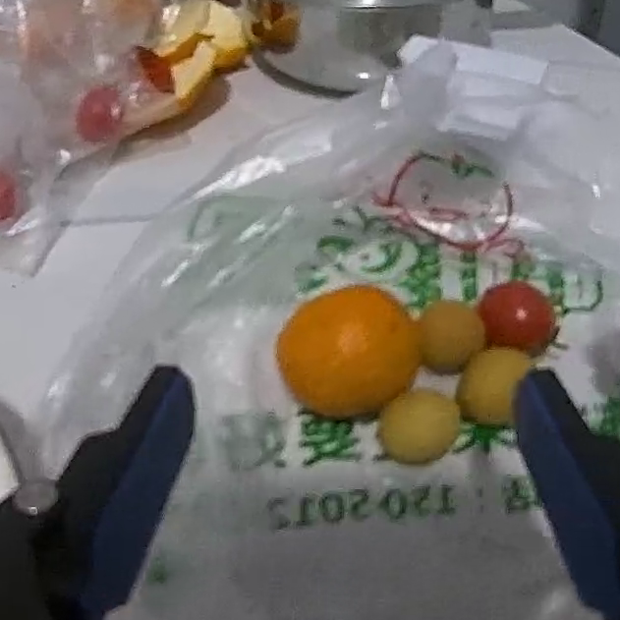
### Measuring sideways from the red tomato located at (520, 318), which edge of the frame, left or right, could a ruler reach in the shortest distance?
Right.

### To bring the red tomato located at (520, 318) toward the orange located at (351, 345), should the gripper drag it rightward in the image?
No.

